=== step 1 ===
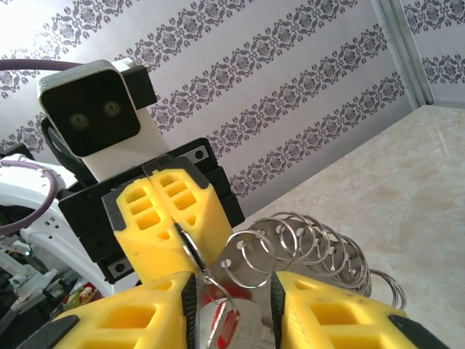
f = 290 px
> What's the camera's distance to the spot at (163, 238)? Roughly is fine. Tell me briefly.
It's roughly 122 millimeters from the lens.
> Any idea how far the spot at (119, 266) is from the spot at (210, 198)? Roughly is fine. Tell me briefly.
Somewhere around 97 millimeters.
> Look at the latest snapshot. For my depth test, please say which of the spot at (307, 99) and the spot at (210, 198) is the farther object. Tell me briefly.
It would be the spot at (307, 99).
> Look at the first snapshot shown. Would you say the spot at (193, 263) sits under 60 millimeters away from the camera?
nope
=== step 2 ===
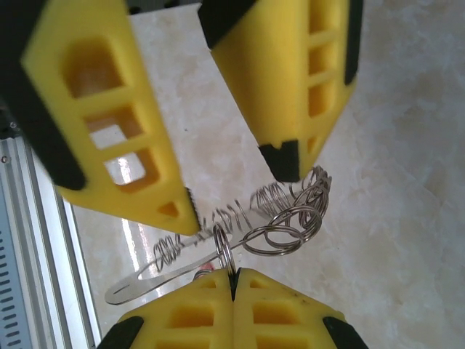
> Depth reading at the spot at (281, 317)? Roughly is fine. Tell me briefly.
Depth: 72 millimeters.
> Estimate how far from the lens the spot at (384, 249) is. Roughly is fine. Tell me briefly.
Close to 344 millimeters.
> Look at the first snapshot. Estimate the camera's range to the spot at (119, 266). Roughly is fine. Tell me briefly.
About 189 millimeters.
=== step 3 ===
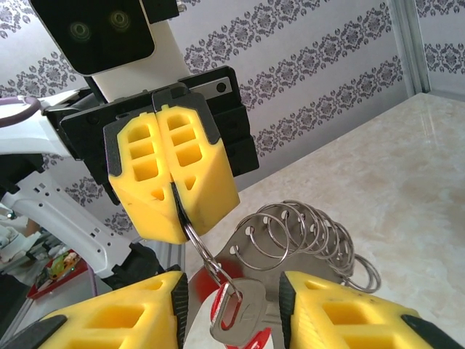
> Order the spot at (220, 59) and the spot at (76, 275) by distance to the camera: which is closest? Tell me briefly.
Closer: the spot at (220, 59)
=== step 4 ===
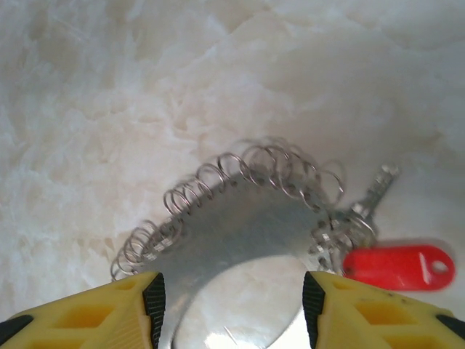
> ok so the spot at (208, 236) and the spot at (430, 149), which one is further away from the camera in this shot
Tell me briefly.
The spot at (208, 236) is further.
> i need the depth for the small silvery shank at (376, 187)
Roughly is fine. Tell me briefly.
Its depth is about 149 millimeters.
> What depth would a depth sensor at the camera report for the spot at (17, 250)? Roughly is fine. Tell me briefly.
It's 301 millimeters away.
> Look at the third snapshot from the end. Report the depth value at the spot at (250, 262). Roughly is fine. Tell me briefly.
Its depth is about 353 millimeters.
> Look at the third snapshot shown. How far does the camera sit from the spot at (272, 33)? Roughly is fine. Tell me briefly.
It's 670 millimeters away.
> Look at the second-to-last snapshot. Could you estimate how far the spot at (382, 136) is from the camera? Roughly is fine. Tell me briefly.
That's 659 millimeters.
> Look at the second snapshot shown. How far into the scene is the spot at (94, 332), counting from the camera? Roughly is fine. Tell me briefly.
Around 352 millimeters.
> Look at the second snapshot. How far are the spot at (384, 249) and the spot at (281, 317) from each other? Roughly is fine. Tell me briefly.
Around 326 millimeters.
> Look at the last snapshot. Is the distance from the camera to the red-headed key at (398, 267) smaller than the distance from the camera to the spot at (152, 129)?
yep
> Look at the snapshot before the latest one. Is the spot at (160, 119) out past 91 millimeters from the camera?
yep
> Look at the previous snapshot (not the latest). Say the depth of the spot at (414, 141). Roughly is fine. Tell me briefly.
589 millimeters or so.
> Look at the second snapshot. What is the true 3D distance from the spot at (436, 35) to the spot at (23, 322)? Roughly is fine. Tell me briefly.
Estimated: 653 millimeters.
